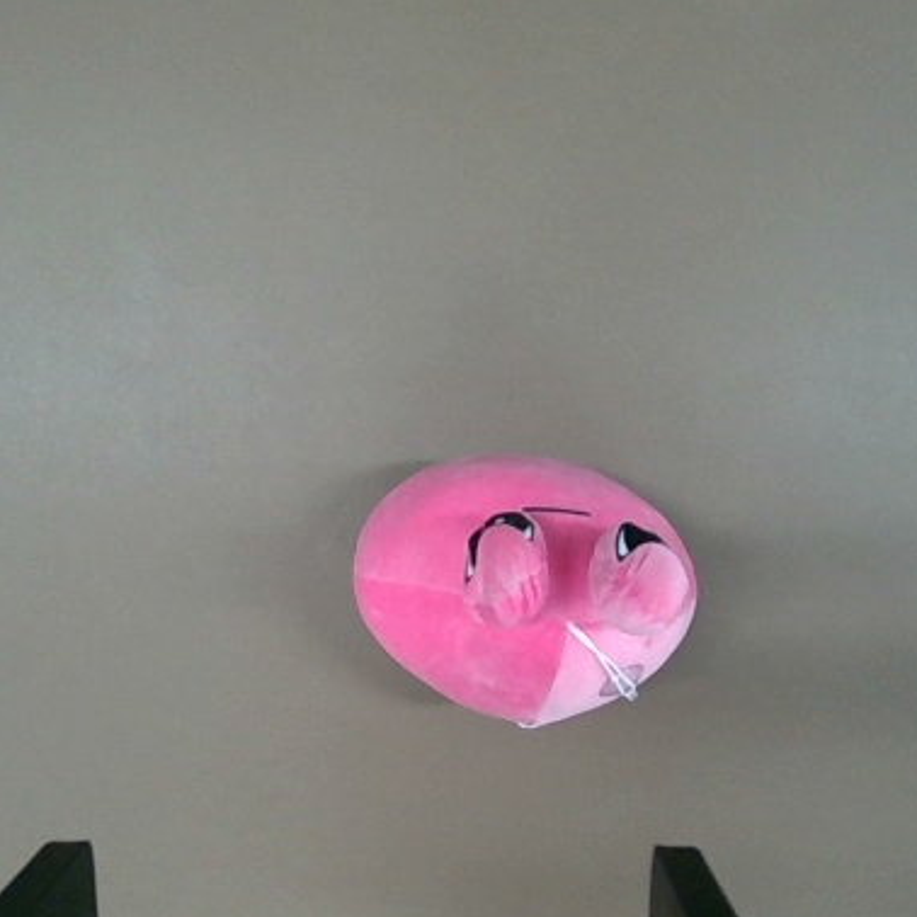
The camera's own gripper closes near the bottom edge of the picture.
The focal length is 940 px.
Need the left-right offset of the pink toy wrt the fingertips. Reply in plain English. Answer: 5.4 cm right to line up with the pink toy.
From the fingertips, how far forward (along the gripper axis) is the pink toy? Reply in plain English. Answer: Approx. 28.3 cm.
